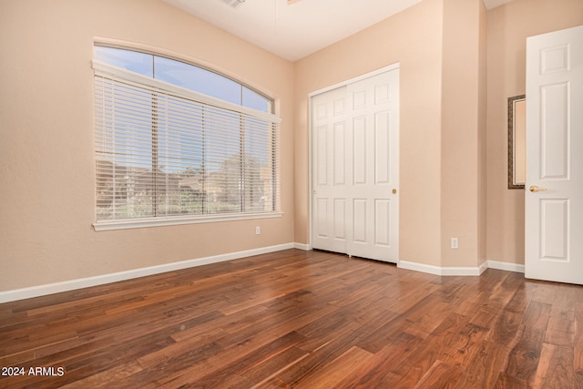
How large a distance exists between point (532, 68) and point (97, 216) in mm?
4835

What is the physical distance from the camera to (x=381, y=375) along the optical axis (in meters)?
1.46

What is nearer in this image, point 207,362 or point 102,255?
point 207,362

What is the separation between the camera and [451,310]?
2270 mm

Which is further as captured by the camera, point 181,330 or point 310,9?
point 310,9

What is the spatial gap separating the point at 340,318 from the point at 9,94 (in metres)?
3.34

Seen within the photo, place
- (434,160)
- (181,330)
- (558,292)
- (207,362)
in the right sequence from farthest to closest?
(434,160), (558,292), (181,330), (207,362)

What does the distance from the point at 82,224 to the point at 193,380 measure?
7.27ft

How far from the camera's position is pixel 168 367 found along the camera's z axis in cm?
153

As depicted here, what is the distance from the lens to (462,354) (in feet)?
5.39

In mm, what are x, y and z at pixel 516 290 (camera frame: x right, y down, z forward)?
(2157, 915, 2736)

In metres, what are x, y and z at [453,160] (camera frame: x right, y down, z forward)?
(1.87, -0.39, 3.30)

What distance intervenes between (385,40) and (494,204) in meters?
2.50

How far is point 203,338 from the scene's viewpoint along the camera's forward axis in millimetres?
1847

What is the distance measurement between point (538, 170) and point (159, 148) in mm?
4222

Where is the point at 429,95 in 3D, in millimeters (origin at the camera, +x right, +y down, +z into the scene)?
(1624, -1168, 3365)

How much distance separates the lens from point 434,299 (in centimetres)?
251

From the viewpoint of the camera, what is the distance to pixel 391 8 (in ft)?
11.7

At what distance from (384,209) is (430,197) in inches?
25.0

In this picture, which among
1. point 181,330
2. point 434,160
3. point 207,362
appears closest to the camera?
point 207,362

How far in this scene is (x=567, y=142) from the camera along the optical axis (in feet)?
9.45

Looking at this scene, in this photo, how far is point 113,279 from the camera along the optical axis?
9.91 ft
